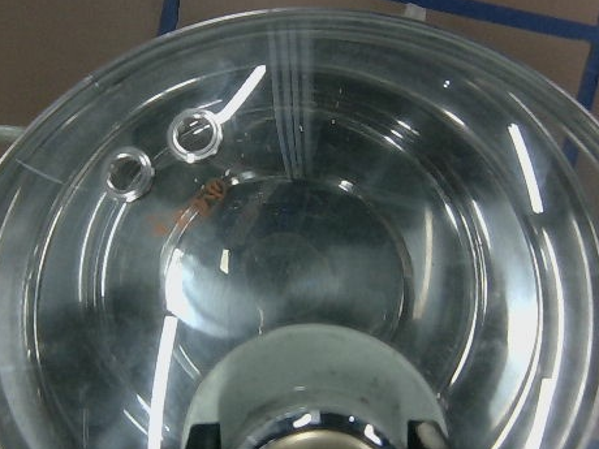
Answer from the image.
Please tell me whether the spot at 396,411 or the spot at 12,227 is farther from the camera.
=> spot at 12,227
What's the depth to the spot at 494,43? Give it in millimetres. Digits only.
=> 350
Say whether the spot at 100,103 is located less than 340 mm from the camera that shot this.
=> yes
